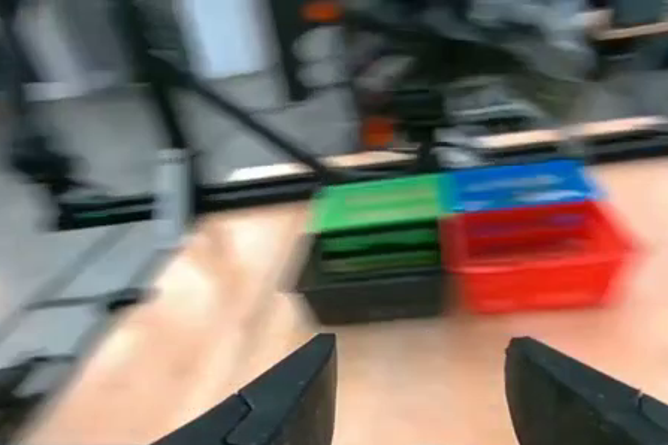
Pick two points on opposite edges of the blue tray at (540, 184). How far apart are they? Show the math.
Real size ≈ 15.0 cm
Opposite edges: (444, 193), (586, 179)
Size in pixels = √((586 - 444)² + (193 - 179)²) = 143 px
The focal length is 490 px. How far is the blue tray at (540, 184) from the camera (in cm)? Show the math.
Distance = focal length · real size / size in pixels = 490 · 15.0 / 143 = 51.4 cm
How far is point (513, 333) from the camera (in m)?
0.412
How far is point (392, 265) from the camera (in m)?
0.519
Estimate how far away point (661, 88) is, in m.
3.072
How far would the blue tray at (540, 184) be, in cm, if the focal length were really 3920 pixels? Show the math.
Distance = focal length · real size / size in pixels = 3920 · 15.0 / 143 = 411.2 cm
